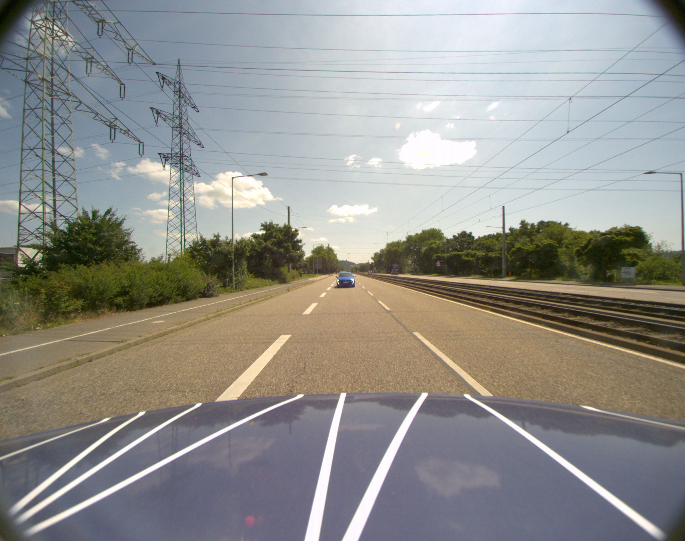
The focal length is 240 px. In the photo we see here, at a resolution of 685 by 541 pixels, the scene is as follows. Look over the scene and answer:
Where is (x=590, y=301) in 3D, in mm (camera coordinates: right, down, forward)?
(11339, 1292, 11073)

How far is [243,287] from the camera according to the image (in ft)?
62.5

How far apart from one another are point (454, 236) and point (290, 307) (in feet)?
222

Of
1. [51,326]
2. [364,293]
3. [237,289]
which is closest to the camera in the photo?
[51,326]

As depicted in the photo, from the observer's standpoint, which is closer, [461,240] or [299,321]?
[299,321]

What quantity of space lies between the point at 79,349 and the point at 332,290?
16366mm

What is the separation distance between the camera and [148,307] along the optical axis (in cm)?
1047

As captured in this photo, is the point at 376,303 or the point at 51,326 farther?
the point at 376,303

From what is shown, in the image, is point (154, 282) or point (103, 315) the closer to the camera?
point (103, 315)

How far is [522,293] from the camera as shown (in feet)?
47.2

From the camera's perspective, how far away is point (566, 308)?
29.7 ft

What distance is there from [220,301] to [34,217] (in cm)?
2271

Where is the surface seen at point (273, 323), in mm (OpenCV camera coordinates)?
(-2344, 1681, 8040)

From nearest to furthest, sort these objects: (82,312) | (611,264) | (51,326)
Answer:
(51,326) < (82,312) < (611,264)

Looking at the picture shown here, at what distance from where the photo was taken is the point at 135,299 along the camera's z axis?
30.4ft

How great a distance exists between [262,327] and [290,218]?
31763 mm

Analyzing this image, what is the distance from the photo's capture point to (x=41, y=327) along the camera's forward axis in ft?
21.8

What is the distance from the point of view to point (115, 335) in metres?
6.38

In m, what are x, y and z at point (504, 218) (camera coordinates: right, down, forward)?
(25.53, -8.68, 38.14)

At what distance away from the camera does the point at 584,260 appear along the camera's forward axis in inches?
1036

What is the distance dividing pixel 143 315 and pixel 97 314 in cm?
130

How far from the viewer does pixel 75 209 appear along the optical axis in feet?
73.0

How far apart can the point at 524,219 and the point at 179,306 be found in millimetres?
66825
